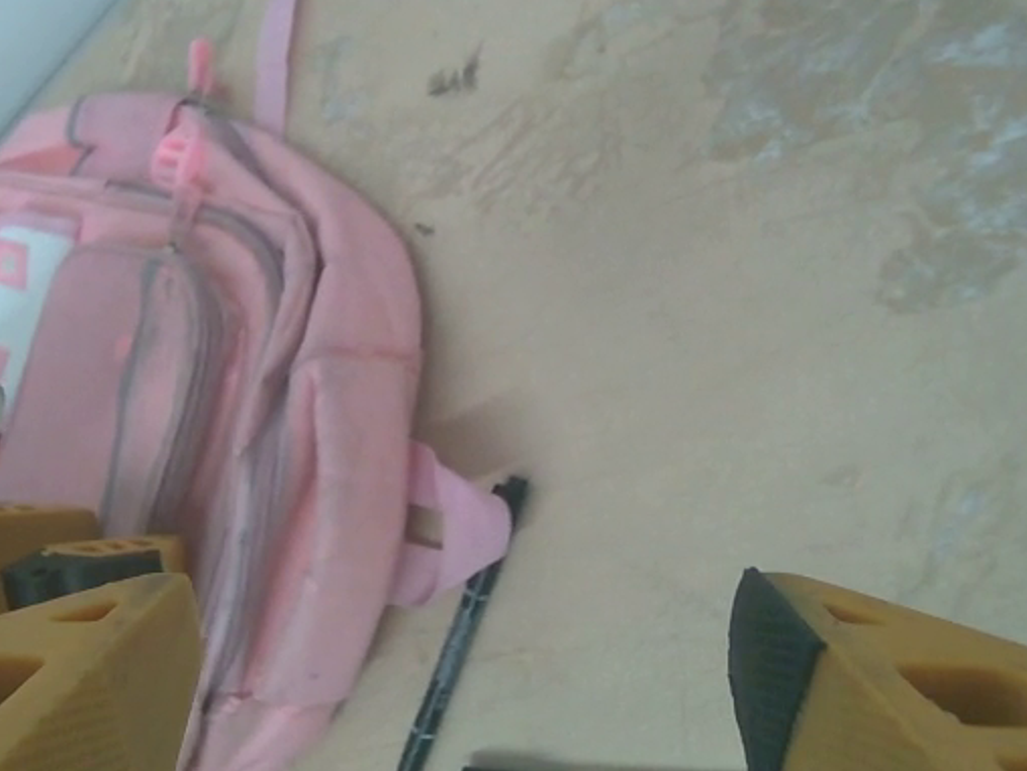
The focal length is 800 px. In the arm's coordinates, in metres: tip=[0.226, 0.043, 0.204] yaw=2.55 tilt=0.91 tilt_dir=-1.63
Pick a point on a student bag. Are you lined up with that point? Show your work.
Student bag: pixel (225, 371)
Where the gripper would land if it went straight down: (812, 574)
Offset right in the picture ≈ -0.214 m
Offset up in the picture ≈ 0.082 m
Picture right, in the arm's axes = (cos(yaw), sin(yaw)) = (cos(2.55), sin(2.55)) = (-0.830, 0.558)
Picture up, in the arm's axes = (-sin(yaw), cos(yaw)) = (-0.558, -0.830)
Move = offset right · picture right + offset up · picture up = -0.214 · (-0.830, 0.558) + 0.082 · (-0.558, -0.830) = (0.132, -0.187) m
Goal = tip + move = (0.226, 0.043) + (0.132, -0.187) = (0.358, -0.144) m
Length of the move = √(0.132² + (-0.187)²) = 0.229 m
Lined up (within 0.02 m)? 0.229 ≥ 0.02, so no
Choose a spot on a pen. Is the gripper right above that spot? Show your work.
Pen: pixel (457, 654)
Where the gripper would land if it went straight down: (812, 574)
Offset right in the picture ≈ -0.132 m
Offset up in the picture ≈ -0.031 m
Picture right, in the arm's axes = (cos(yaw), sin(yaw)) = (cos(2.55), sin(2.55)) = (-0.830, 0.558)
Picture up, in the arm's axes = (-sin(yaw), cos(yaw)) = (-0.558, -0.830)
Move = offset right · picture right + offset up · picture up = -0.132 · (-0.830, 0.558) + (-0.031) · (-0.558, -0.830) = (0.127, -0.048) m
Goal = tip + move = (0.226, 0.043) + (0.127, -0.048) = (0.353, -0.005) m
Length of the move = √(0.127² + (-0.048)²) = 0.136 m
Lined up (within 0.02 m)? 0.136 ≥ 0.02, so no
